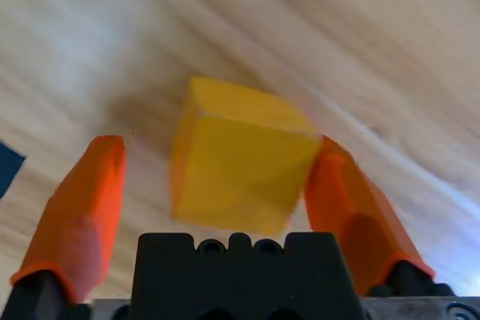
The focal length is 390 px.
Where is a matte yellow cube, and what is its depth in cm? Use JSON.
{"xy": [245, 147], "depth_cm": 11.8}
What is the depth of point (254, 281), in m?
0.072
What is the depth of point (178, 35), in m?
0.141
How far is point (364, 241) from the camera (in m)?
0.103
